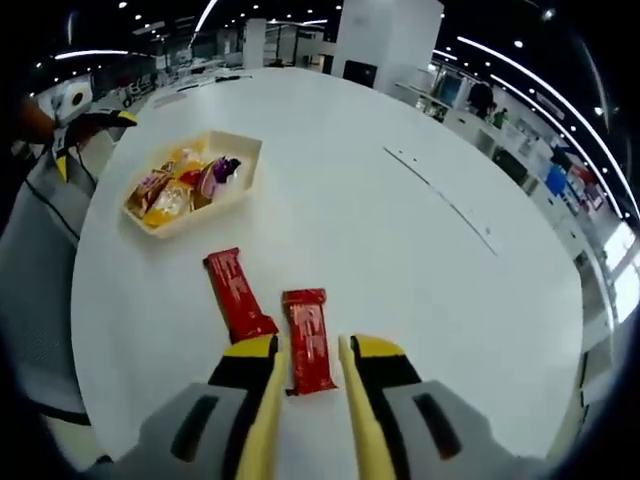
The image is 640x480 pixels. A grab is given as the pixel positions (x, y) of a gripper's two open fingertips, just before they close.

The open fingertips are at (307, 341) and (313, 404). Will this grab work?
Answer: No

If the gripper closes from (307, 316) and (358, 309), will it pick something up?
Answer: No

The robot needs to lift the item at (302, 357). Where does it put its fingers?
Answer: [[270, 348], [342, 341]]

